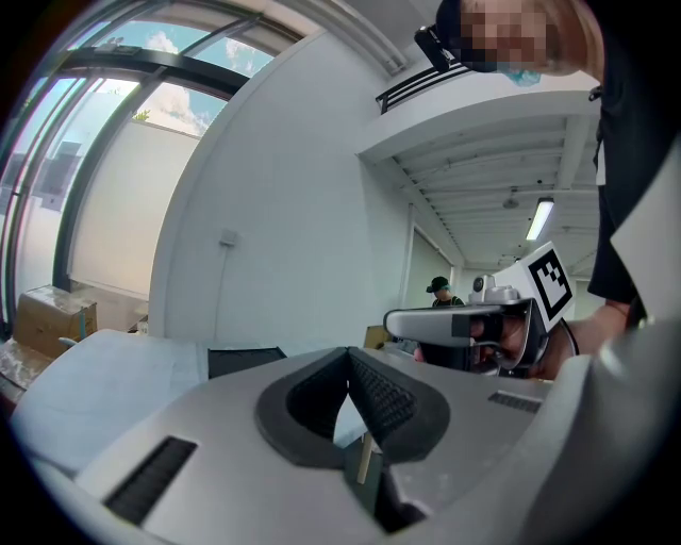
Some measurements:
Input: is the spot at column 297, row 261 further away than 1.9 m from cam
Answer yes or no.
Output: No.
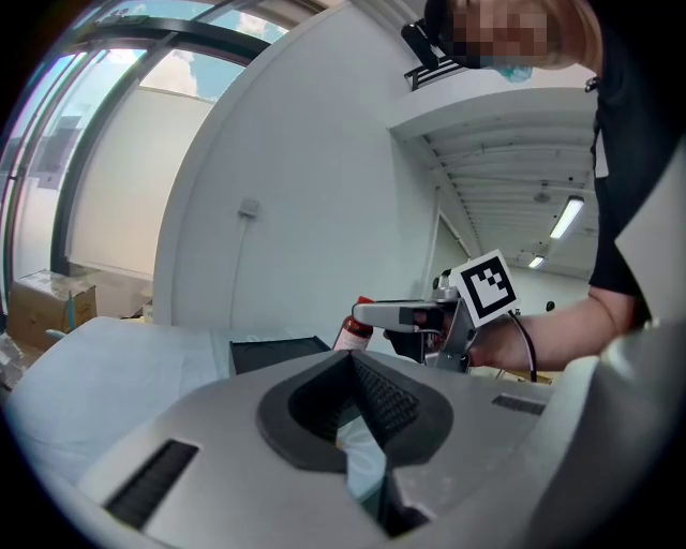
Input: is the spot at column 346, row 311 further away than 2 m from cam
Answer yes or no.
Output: No.
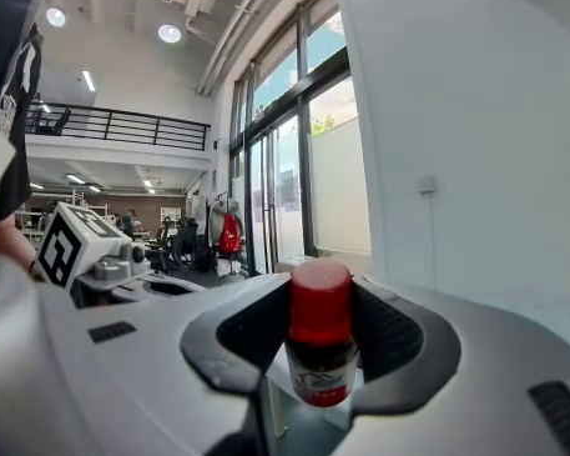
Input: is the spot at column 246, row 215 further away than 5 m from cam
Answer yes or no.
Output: No.
